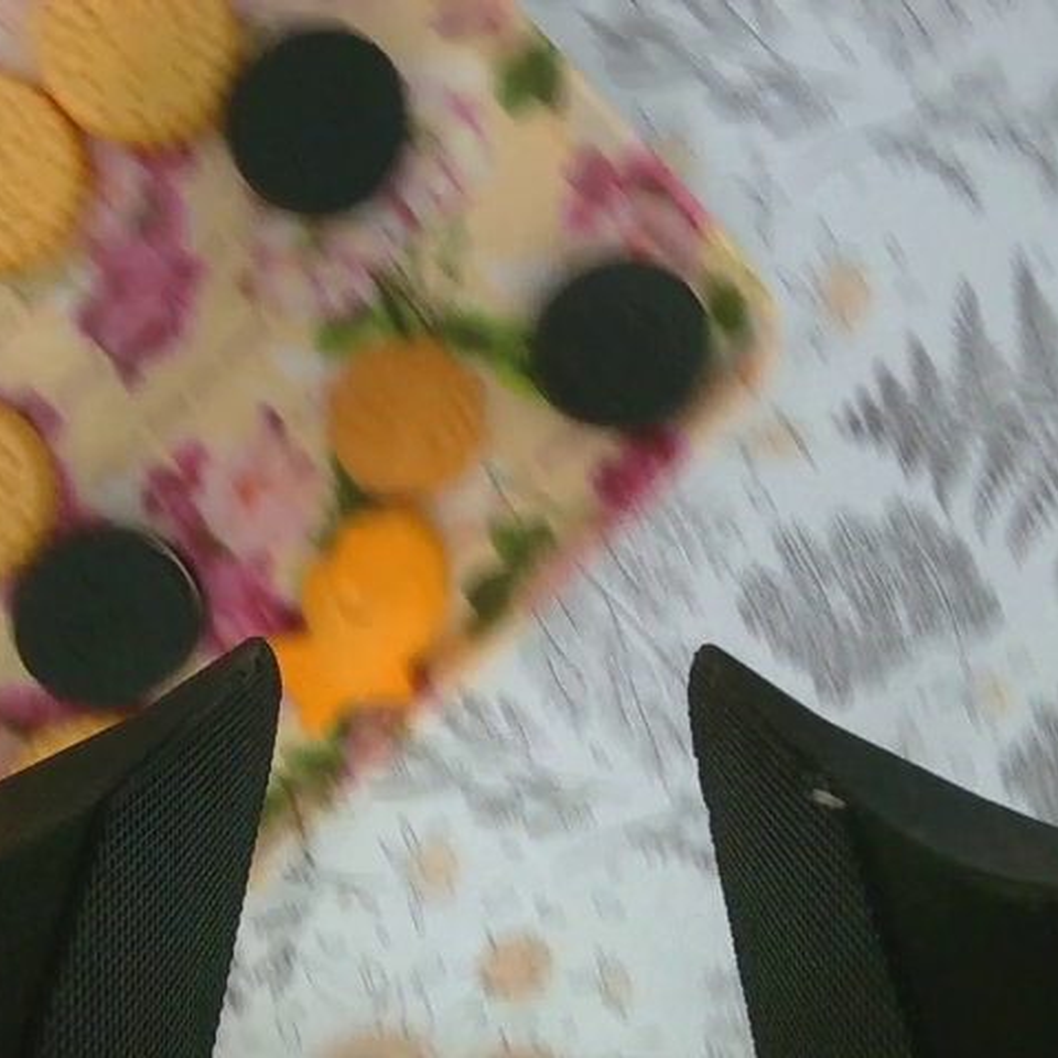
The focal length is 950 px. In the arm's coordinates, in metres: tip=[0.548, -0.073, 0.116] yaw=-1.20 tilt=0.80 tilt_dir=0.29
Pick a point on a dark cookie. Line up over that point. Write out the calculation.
Dark cookie: pixel (318, 133)
Spot straight below the gripper: (461, 578)
Gap right in the picture ≈ -0.036 m
Gap up in the picture ≈ 0.112 m
Picture right, in the arm's axes = (cos(yaw), sin(yaw)) = (cos(-1.20), sin(-1.20)) = (0.362, -0.932)
Picture up, in the arm's axes = (-sin(yaw), cos(yaw)) = (0.932, 0.362)
Move = gap right × picture right + gap up × picture up = -0.036 × (0.362, -0.932) + 0.112 × (0.932, 0.362) = (0.091, 0.074) m
Target = tip + move = (0.548, -0.073) + (0.091, 0.074) = (0.639, 0.001) m
Distance to move = √(0.091² + 0.074²) = 0.117 m
Already lined up (within 0.02 m)? 0.117 ≥ 0.02, so no
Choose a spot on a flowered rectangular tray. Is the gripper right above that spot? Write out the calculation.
Flowered rectangular tray: pixel (162, 347)
Spot straight below the gripper: (461, 578)
Gap right in the picture ≈ -0.077 m
Gap up in the picture ≈ 0.060 m
Picture right, in the arm's axes = (cos(yaw), sin(yaw)) = (cos(-1.20), sin(-1.20)) = (0.362, -0.932)
Picture up, in the arm's axes = (-sin(yaw), cos(yaw)) = (0.932, 0.362)
Move = gap right × picture right + gap up × picture up = -0.077 × (0.362, -0.932) + 0.060 × (0.932, 0.362) = (0.028, 0.093) m
Target = tip + move = (0.548, -0.073) + (0.028, 0.093) = (0.576, 0.020) m
Distance to move = √(0.028² + 0.093²) = 0.097 m
Lined up (within 0.02 m)? 0.097 ≥ 0.02, so no
